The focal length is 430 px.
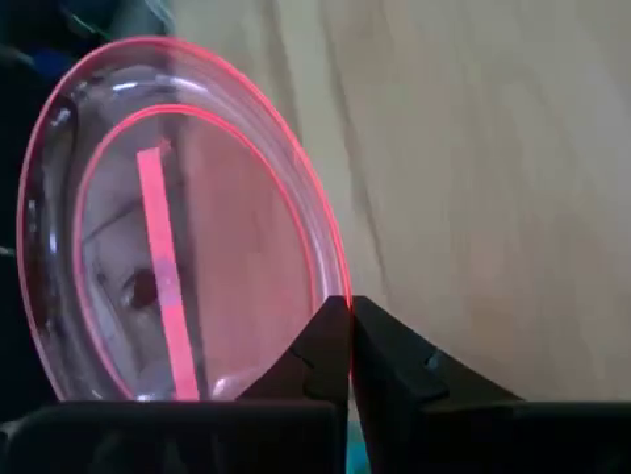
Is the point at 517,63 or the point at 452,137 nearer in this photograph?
the point at 517,63

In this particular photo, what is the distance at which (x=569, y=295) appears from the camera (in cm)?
19.7

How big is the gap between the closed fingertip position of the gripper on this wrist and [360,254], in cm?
17.8

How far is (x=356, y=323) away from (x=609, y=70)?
18.5 cm

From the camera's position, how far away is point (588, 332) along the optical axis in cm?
19.0

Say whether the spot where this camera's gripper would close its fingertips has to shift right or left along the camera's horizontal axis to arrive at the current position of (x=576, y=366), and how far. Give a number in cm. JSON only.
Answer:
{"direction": "right", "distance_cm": 10.9}

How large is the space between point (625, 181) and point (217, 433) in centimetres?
21.0

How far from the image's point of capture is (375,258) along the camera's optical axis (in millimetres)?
278

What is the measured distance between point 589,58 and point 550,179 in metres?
0.057

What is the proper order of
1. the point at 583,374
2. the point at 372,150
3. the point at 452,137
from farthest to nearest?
1. the point at 372,150
2. the point at 452,137
3. the point at 583,374

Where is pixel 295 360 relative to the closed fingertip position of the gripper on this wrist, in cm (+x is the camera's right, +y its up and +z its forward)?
(-1.1, -0.2, -3.9)

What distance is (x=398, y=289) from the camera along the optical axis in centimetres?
26.2

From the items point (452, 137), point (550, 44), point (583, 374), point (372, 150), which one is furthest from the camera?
point (372, 150)

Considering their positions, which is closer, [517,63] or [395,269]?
[517,63]

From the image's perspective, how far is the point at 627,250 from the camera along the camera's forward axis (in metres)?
0.183

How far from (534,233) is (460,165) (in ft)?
0.182

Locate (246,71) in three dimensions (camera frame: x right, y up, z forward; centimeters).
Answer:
(-6.6, 15.7, 40.5)

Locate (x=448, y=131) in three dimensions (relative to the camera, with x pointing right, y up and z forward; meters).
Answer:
(0.077, 0.061, 0.247)

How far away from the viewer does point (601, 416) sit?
1.39 inches

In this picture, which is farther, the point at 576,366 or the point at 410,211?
the point at 410,211

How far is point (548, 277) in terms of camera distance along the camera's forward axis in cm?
20.4

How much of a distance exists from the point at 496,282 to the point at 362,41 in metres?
0.189

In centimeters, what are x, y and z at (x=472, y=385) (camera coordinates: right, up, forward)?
(2.3, -2.2, 6.3)

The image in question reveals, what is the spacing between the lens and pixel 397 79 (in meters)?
0.276

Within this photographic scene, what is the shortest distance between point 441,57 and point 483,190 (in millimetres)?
87

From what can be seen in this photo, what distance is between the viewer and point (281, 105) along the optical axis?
0.360m

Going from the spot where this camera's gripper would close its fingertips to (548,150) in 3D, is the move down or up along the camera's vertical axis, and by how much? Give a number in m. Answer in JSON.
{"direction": "up", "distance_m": 0.061}
